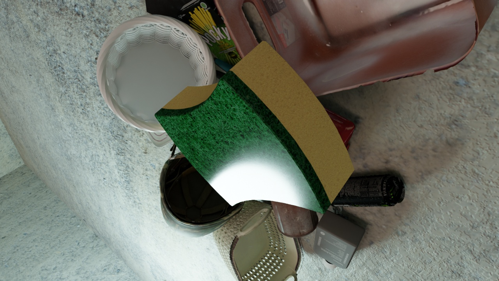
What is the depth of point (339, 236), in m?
0.733
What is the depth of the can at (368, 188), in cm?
62.5
